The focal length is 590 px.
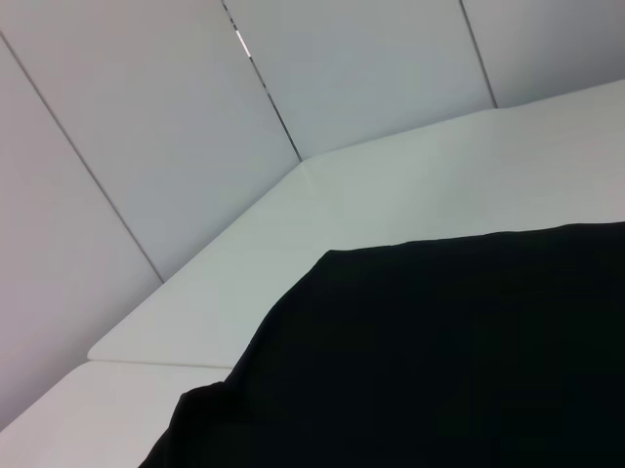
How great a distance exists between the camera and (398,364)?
18.53 inches

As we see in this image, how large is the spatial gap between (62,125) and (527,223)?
2.092ft

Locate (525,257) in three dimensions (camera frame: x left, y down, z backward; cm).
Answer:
(-18.1, 1.9, -51.8)

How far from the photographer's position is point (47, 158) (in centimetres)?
82.3

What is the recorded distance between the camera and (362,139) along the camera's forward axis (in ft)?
3.565

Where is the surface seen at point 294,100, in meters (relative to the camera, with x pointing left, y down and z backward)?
(0.044, -0.251, -1.099)

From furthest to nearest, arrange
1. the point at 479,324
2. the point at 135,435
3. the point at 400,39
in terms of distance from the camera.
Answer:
the point at 400,39
the point at 135,435
the point at 479,324

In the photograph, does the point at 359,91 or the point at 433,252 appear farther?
the point at 359,91

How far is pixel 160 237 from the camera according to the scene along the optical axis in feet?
3.102

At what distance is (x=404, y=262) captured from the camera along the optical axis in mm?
610

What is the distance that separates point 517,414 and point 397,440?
0.080 m

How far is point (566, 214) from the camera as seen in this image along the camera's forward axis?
561 mm

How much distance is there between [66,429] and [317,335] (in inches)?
11.85

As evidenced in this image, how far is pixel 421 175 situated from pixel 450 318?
36.2 cm

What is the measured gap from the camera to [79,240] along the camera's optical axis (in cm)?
85.2

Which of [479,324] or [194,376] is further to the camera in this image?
[194,376]

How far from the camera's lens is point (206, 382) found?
58.7 cm

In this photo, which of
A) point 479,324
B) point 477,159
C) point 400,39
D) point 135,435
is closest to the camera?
point 479,324

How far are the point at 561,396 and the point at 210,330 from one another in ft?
1.395

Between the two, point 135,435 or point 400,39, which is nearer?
point 135,435

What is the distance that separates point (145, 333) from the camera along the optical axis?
30.49 inches

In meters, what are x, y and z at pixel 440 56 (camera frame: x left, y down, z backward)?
(-0.190, -0.280, -0.925)

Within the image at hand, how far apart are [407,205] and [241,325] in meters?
0.258
